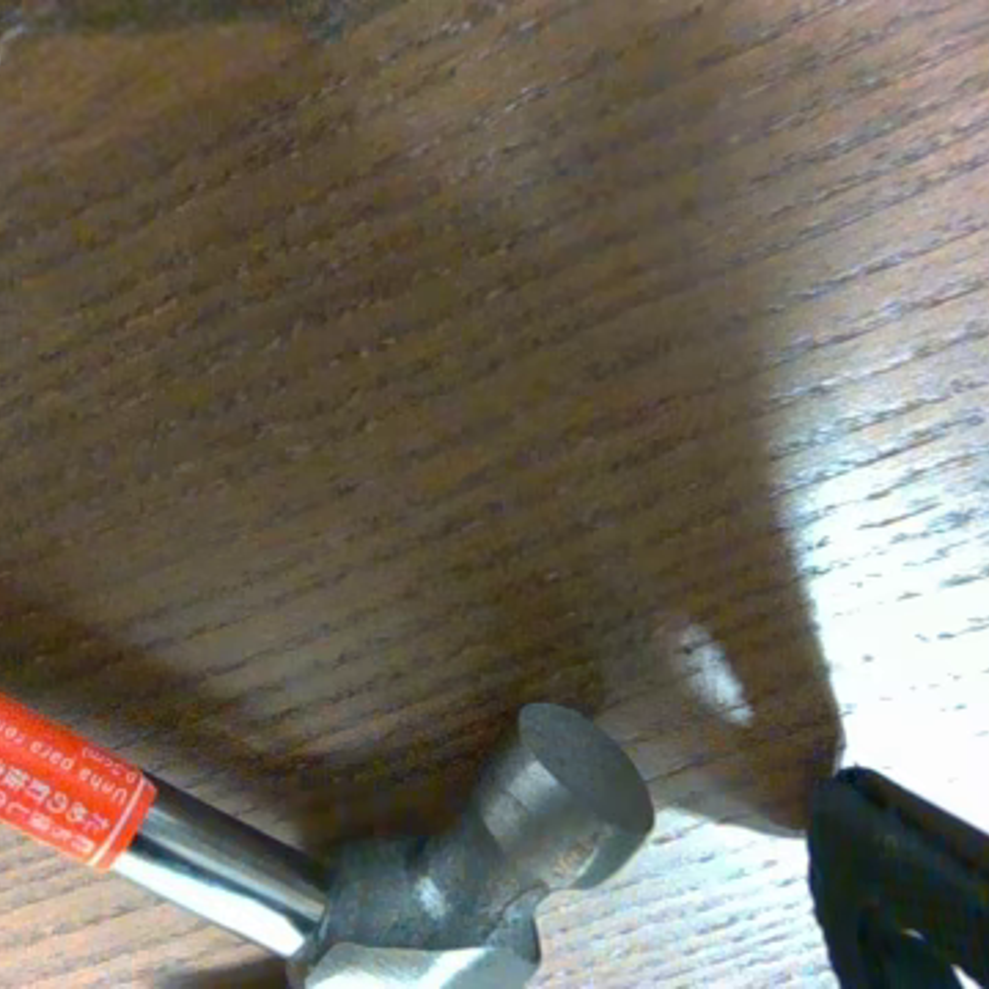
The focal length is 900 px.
need to line up on the small hammer @ x=407, y=918, how much each way
right: 0.4 cm, down: 0.3 cm
how far away is the small hammer @ x=407, y=918 from the camera in this shot
about 8.7 cm
